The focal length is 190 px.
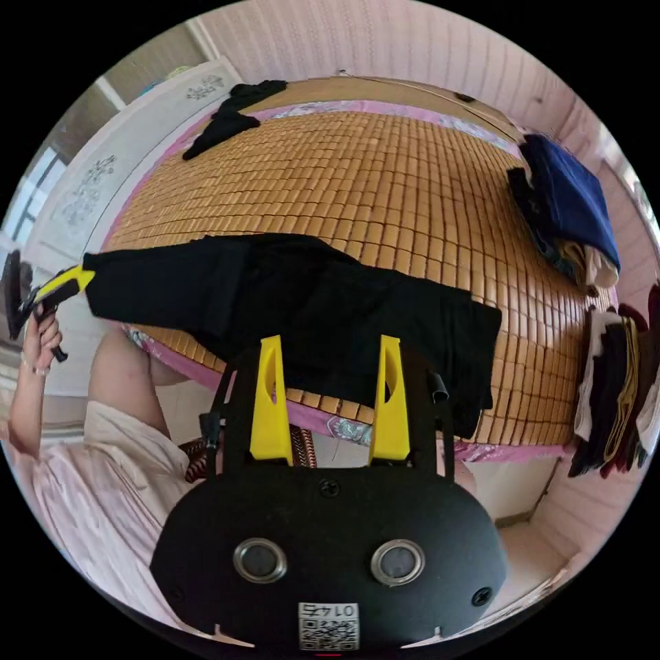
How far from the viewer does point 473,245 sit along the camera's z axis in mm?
231

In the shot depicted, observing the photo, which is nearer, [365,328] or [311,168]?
[365,328]

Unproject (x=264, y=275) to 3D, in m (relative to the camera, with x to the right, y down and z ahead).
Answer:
(-0.097, -0.091, 0.267)

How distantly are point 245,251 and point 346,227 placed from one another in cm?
16.3

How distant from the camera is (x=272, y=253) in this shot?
0.268 m

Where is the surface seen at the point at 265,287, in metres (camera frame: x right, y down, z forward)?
(-0.092, -0.072, 0.264)

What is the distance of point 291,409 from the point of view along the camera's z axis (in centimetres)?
24.1

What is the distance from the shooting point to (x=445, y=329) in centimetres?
21.4

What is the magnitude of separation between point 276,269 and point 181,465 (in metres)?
0.402

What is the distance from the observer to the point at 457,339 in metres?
0.209

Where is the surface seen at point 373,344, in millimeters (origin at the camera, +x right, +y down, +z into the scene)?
(53, 9, 226)

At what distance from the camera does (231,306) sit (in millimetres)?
265

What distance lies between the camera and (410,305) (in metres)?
0.226

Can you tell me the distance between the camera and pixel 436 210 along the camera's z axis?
252 mm

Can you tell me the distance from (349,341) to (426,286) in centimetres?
12.6

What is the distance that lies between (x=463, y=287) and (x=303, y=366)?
243mm

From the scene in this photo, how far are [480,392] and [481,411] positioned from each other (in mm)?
30

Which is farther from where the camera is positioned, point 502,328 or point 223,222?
point 223,222

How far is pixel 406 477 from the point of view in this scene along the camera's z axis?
1.76 inches

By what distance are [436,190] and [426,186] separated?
1.9 centimetres

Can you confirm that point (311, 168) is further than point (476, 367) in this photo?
Yes
